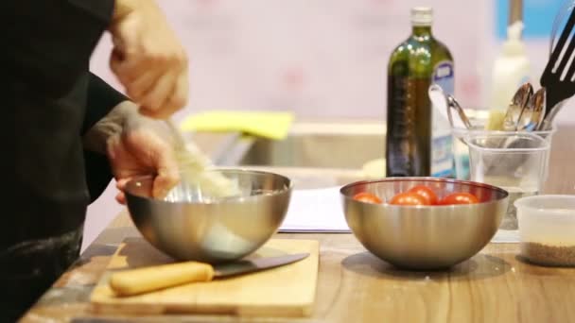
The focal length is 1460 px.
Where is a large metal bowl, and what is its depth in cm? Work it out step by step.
Pixel: (424, 221)
Edge pixels: (346, 219), (499, 223)
Apparent size = sqrt((499 - 346)**2 + (223 - 219)**2) = 153 px
True size ~ 20.4 cm
Depth = focal length * true size / apparent size = 1460 * 20.4 / 153 = 194.7 cm
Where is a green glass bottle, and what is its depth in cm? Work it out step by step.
Pixel: (416, 103)
Edge pixels: (414, 175), (420, 7)
Apparent size = sqrt((420 - 414)**2 + (175 - 7)**2) = 168 px
True size ~ 29.1 cm
Depth = focal length * true size / apparent size = 1460 * 29.1 / 168 = 252.9 cm
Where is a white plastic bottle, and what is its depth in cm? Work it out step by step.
Pixel: (508, 75)
Edge pixels: (494, 128), (521, 23)
Apparent size = sqrt((521 - 494)**2 + (128 - 23)**2) = 108 px
True size ~ 19.7 cm
Depth = focal length * true size / apparent size = 1460 * 19.7 / 108 = 266.3 cm
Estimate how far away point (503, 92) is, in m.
2.614
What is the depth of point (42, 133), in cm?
198.9
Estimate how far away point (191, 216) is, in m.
1.901
